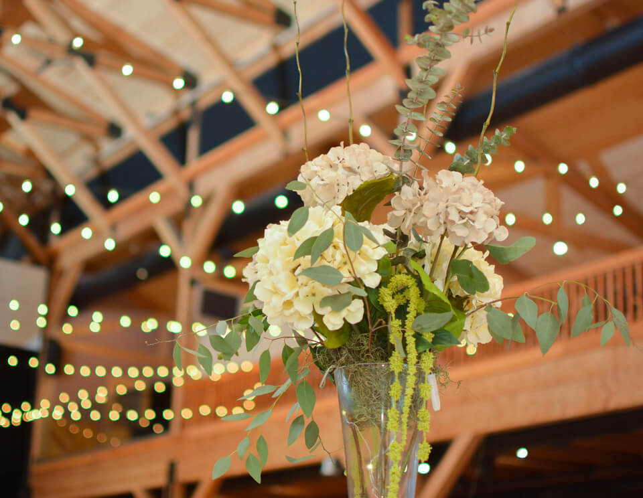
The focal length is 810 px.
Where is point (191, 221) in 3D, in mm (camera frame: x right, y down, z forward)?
(-1389, -291, 8648)

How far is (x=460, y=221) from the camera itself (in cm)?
124

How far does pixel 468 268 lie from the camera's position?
1.29 m

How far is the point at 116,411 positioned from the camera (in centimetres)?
1152

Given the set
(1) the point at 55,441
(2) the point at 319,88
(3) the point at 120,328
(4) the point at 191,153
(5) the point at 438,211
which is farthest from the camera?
(3) the point at 120,328

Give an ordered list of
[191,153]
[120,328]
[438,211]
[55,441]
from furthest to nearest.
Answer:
[120,328]
[55,441]
[191,153]
[438,211]

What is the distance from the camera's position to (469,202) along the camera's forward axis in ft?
4.07

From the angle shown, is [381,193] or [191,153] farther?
[191,153]

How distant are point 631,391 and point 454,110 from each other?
4423mm

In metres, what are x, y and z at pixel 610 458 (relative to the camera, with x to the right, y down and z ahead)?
(2.80, 2.03, 7.81)

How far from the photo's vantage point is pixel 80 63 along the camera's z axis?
7984mm

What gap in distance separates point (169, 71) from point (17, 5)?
5.45 ft

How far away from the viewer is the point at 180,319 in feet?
27.3

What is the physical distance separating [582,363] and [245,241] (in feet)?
16.3

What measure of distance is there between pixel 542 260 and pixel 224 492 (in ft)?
18.0

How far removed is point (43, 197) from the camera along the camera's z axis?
1088 cm

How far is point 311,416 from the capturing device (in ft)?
4.51

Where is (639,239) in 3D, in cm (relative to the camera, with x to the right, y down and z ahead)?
(371, -11, 939)

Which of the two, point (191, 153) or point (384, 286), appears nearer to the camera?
point (384, 286)

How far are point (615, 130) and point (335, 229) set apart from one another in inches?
277

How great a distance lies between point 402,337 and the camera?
128cm

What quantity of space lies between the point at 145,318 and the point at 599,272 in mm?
8661

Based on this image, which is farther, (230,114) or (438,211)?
(230,114)
